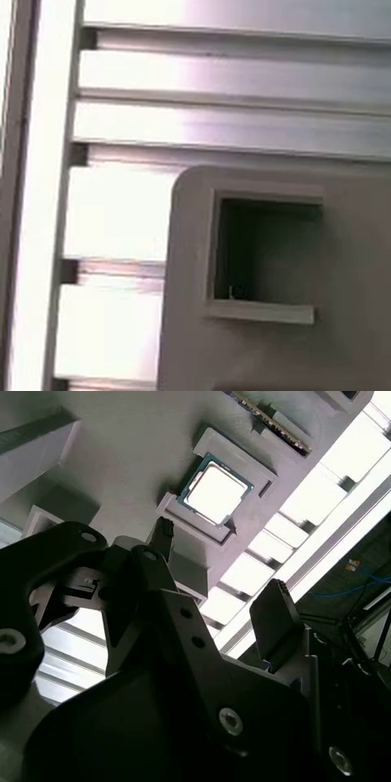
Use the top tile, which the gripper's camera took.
- the spot at pixel (259, 78) observed depth: 0.263 m
- sensor-to-spot at pixel (325, 362) distance: 0.242 m
- the spot at pixel (3, 273) depth from viewpoint: 0.267 m
- range to the spot at pixel (100, 150): 0.268 m
